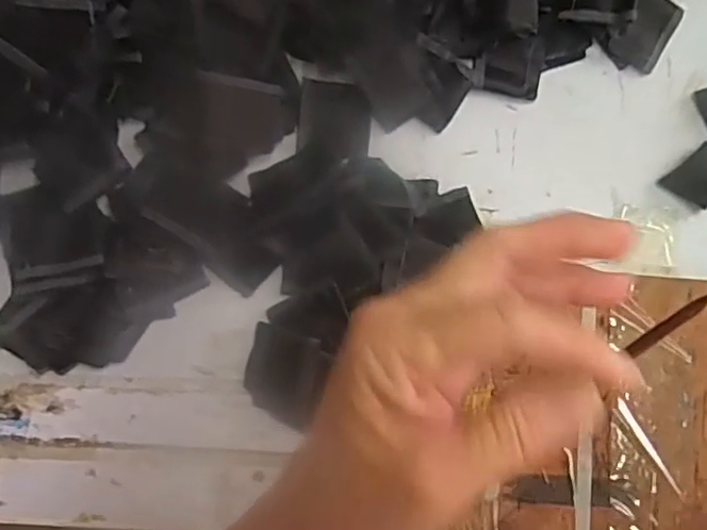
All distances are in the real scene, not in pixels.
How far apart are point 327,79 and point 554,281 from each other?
1.063 feet

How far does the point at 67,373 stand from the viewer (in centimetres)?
44.6

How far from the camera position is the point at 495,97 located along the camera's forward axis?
475 mm

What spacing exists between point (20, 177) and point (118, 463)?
20.0 centimetres

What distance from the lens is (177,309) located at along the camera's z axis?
1.479 feet

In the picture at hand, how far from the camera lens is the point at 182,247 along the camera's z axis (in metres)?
0.456

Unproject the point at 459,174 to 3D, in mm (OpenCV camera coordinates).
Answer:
(77, -62, 463)

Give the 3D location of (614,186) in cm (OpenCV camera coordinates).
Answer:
(18.5, -5.4, 44.7)

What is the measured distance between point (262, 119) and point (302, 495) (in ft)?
1.081

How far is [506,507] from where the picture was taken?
0.379 m

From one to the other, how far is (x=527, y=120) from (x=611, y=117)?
0.061 m

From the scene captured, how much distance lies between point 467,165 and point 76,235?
0.871ft

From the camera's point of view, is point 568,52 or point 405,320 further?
point 568,52

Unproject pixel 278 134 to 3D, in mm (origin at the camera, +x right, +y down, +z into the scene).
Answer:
(-47, -86, 475)

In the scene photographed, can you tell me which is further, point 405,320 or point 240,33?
point 240,33

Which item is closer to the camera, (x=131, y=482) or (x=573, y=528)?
(x=573, y=528)

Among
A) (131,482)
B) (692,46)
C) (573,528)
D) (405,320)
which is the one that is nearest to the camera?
(405,320)

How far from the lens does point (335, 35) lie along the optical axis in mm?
459

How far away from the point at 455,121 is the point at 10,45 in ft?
0.946

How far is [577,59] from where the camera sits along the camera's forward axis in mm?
482

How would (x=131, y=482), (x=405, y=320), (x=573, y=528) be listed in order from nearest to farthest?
(x=405, y=320), (x=573, y=528), (x=131, y=482)

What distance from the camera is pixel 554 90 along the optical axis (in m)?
0.473

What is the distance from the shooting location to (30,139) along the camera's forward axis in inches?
18.62
